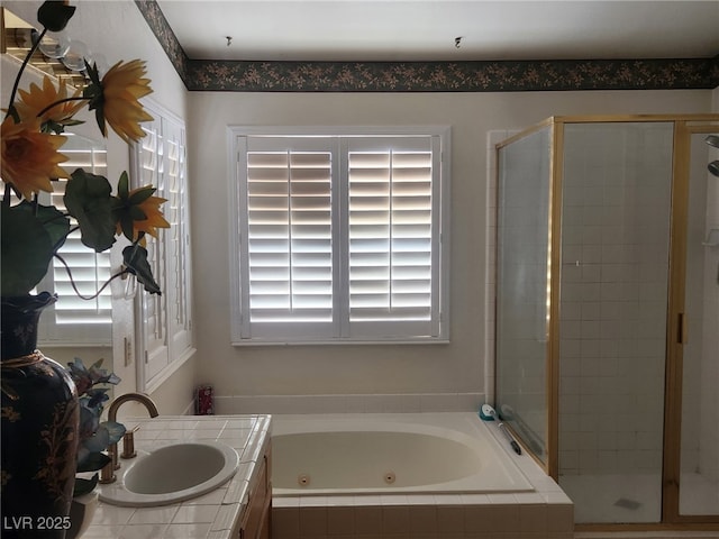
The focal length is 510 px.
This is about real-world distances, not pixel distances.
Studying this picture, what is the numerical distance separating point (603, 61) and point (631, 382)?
68.5 inches

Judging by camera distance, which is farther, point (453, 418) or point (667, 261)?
point (453, 418)

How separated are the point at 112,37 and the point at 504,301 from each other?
2.19 metres

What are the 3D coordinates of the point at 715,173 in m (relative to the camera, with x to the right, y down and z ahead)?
(1.66, -0.45, 2.38)

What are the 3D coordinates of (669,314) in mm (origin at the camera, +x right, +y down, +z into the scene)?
(1442, 212, 2375)

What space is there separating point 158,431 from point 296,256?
1.34m

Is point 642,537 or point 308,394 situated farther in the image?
point 308,394

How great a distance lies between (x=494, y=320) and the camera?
9.59 feet

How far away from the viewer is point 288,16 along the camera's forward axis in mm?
2307

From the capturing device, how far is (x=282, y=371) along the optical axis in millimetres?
2924

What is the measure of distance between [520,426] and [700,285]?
109 cm

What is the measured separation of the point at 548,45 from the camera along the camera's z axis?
104 inches

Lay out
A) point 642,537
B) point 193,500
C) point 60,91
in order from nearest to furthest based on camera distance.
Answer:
point 60,91 < point 193,500 < point 642,537

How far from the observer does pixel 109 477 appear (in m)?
1.28

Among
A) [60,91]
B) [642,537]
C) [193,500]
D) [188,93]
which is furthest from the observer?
[188,93]

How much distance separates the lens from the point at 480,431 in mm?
2691

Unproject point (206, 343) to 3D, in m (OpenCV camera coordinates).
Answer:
(-0.87, 0.42, 2.90)

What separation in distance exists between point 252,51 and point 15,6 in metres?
1.58

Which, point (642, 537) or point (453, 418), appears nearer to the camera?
point (642, 537)

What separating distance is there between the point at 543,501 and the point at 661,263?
1241mm

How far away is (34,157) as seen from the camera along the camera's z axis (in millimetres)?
621

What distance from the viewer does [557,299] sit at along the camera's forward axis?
222 centimetres

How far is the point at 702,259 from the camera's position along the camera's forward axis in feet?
7.95
